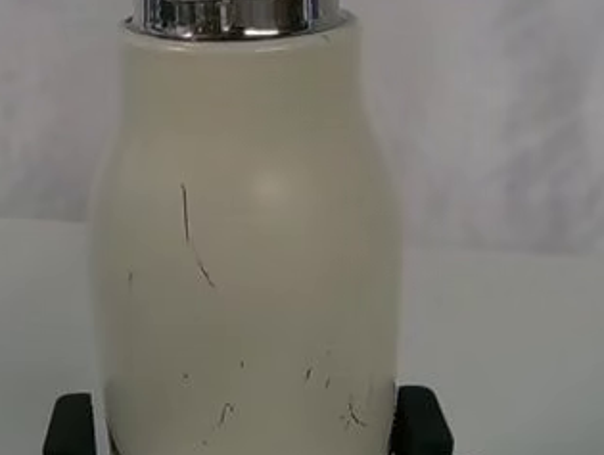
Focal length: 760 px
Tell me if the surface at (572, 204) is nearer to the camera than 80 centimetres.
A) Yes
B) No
A
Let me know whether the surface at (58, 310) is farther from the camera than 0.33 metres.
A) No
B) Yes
B
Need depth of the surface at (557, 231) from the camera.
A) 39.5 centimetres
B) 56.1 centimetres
B
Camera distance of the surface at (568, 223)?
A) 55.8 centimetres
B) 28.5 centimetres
A
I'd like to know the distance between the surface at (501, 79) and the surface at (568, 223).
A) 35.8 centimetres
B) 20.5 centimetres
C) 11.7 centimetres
C
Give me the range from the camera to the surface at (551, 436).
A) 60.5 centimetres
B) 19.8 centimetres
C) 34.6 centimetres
C
